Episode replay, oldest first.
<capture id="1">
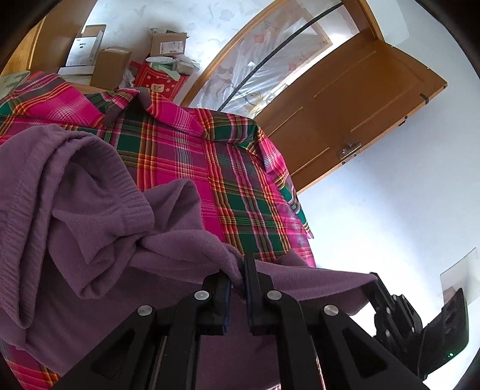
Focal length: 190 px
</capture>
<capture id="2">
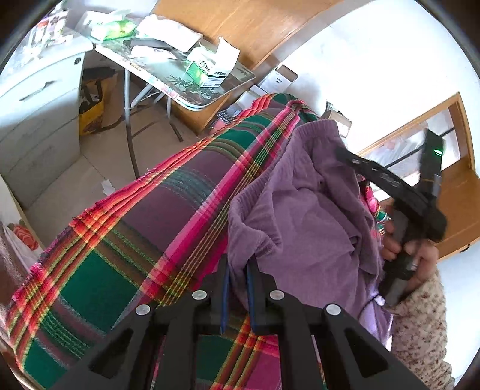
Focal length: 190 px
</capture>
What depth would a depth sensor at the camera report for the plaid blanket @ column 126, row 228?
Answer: 3.8 inches
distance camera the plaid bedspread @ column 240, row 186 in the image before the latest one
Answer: 14.3 inches
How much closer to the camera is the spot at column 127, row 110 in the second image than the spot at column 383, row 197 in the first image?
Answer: 17.2 inches
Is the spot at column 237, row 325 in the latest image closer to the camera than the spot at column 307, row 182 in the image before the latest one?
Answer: yes
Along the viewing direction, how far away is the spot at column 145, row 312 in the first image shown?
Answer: 2.4 inches
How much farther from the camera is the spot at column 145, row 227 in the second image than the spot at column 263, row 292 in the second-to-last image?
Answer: 0.9 inches
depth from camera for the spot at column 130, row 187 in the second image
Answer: 5.0 inches
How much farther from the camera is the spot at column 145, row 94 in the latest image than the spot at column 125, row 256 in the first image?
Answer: 16.4 inches
